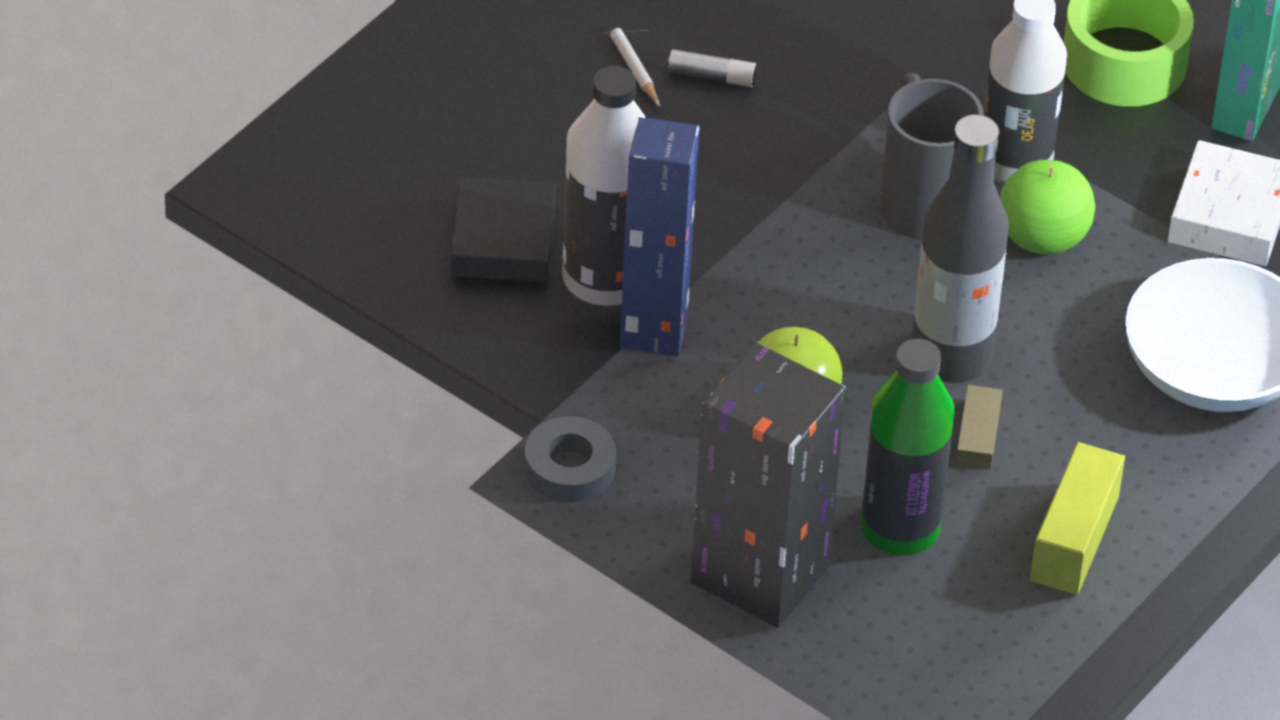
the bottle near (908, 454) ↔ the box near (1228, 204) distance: 0.4 m.
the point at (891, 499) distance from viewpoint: 3.8 m.
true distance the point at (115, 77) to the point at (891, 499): 1.6 m.
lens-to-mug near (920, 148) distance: 4.0 m.
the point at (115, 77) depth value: 5.3 m.
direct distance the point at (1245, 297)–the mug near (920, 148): 0.3 m.
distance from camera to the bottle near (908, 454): 3.8 m.
